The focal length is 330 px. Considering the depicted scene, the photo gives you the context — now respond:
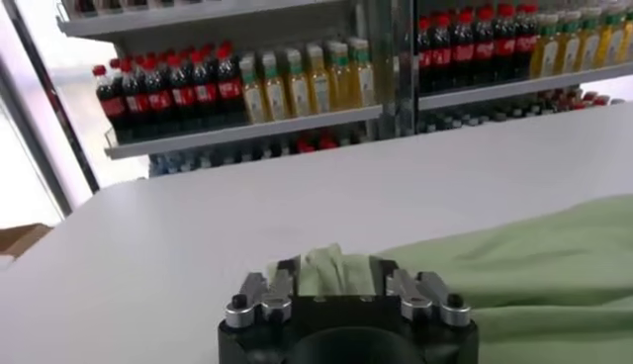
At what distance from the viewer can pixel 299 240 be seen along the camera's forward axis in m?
0.34

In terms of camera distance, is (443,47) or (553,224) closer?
(553,224)

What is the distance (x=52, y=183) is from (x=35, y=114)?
0.35 metres

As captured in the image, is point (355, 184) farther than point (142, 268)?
Yes

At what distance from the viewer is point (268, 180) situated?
47.0cm

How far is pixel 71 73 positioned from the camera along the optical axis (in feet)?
4.76

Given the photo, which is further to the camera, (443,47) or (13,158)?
(13,158)

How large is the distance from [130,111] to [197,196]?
71.4 centimetres

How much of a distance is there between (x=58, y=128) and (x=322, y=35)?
1365mm

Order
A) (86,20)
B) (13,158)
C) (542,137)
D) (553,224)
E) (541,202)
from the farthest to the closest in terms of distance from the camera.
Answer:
(13,158) → (86,20) → (542,137) → (541,202) → (553,224)

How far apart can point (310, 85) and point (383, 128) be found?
0.28 meters

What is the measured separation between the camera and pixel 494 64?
3.512 ft

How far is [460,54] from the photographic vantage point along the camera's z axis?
1042 mm

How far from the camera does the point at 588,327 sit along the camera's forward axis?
20.5 cm

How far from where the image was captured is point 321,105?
104.6 centimetres

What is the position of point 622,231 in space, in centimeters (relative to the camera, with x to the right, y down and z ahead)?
(26.8, 3.9, 28.3)

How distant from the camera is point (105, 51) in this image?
1394 millimetres

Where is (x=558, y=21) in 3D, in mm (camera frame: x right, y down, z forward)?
(779, -534, 1041)

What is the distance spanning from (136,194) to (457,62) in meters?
1.01

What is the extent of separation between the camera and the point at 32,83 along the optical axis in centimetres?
149.3

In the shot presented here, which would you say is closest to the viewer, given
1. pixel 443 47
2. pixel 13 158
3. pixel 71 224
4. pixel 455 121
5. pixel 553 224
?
pixel 553 224

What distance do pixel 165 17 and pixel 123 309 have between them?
891 mm

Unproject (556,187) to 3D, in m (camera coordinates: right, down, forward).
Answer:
(0.268, 0.000, 0.362)
